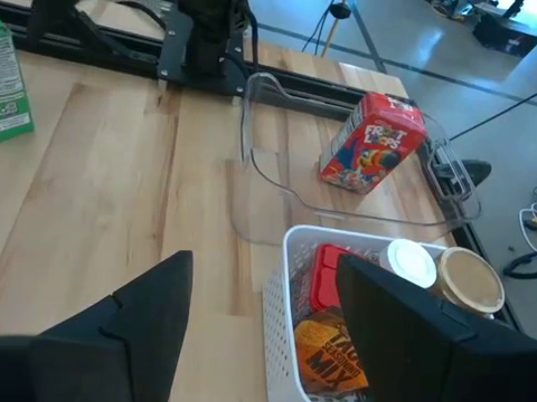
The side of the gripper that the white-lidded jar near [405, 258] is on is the right.
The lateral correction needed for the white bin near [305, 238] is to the right.
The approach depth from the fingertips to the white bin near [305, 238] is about nineteen centimetres.
